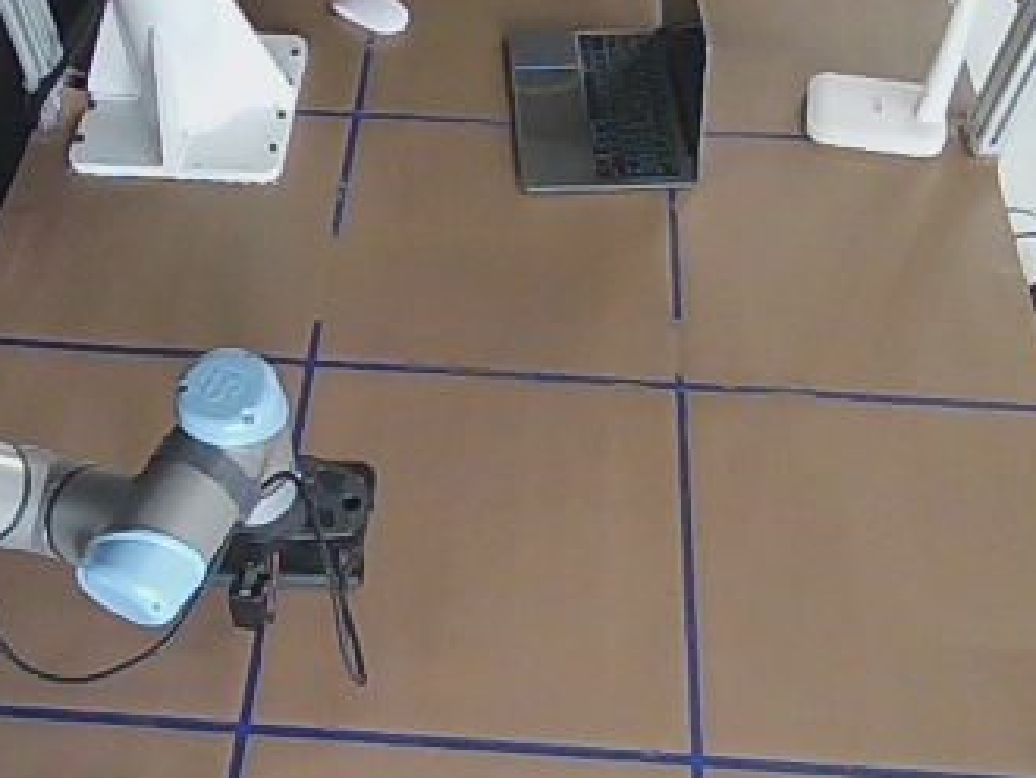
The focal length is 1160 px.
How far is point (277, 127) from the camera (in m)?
1.45
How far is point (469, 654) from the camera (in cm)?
106.4
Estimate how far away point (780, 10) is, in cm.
162.1
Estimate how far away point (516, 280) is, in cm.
132.7
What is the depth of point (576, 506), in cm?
115.3
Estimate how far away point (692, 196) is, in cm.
139.8
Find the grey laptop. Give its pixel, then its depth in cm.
(626, 105), 149.3 cm
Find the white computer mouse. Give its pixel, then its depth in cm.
(378, 10), 157.0 cm
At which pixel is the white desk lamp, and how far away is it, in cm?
(842, 114), 145.3 cm
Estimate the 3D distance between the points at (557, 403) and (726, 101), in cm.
53.5
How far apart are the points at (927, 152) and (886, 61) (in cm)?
19.3
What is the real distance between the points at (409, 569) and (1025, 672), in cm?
57.3
